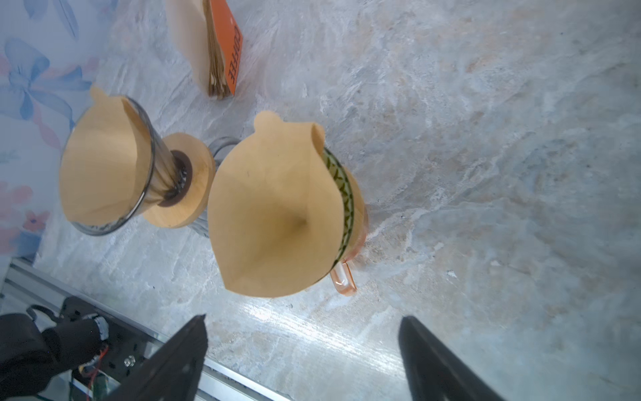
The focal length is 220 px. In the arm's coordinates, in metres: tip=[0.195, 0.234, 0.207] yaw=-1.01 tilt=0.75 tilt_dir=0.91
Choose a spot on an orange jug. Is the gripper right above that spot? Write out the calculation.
Orange jug: at (343, 281)
Spot straight below the gripper: (341, 288)
Error right in the image ~ 0.002 m
Error up in the image ~ 0.006 m
Image right, in the arm's axes = (cos(yaw), sin(yaw)) = (cos(-1.01), sin(-1.01)) = (0.532, -0.847)
Image up, in the arm's axes = (-sin(yaw), cos(yaw)) = (0.847, 0.532)
Move = error right * image right + error up * image up = 0.002 * (0.532, -0.847) + 0.006 * (0.847, 0.532) = (0.006, 0.001) m
Goal = tip + move = (0.195, 0.234) + (0.006, 0.001) = (0.201, 0.235) m
Distance to move = sqrt(0.006**2 + 0.001**2) = 0.006 m
Lined up (within 0.02 m)? 0.006 < 0.02, so yes
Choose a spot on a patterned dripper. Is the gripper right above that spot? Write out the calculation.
Patterned dripper: at (345, 193)
Spot straight below the gripper: (341, 288)
Error right in the image ~ 0.018 m
Error up in the image ~ 0.059 m
Image right, in the arm's axes = (cos(yaw), sin(yaw)) = (cos(-1.01), sin(-1.01)) = (0.532, -0.847)
Image up, in the arm's axes = (-sin(yaw), cos(yaw)) = (0.847, 0.532)
Move = error right * image right + error up * image up = 0.018 * (0.532, -0.847) + 0.059 * (0.847, 0.532) = (0.060, 0.016) m
Goal = tip + move = (0.195, 0.234) + (0.060, 0.016) = (0.255, 0.250) m
Distance to move = sqrt(0.060**2 + 0.016**2) = 0.062 m
Lined up (within 0.02 m)? 0.062 >= 0.02, so no
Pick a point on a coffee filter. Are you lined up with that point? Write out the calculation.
Coffee filter: at (274, 205)
Spot straight below the gripper: (341, 288)
Error right in the image ~ -0.041 m
Error up in the image ~ 0.064 m
Image right, in the arm's axes = (cos(yaw), sin(yaw)) = (cos(-1.01), sin(-1.01)) = (0.532, -0.847)
Image up, in the arm's axes = (-sin(yaw), cos(yaw)) = (0.847, 0.532)
Move = error right * image right + error up * image up = -0.041 * (0.532, -0.847) + 0.064 * (0.847, 0.532) = (0.032, 0.069) m
Goal = tip + move = (0.195, 0.234) + (0.032, 0.069) = (0.227, 0.303) m
Distance to move = sqrt(0.032**2 + 0.069**2) = 0.076 m
Lined up (within 0.02 m)? 0.076 >= 0.02, so no
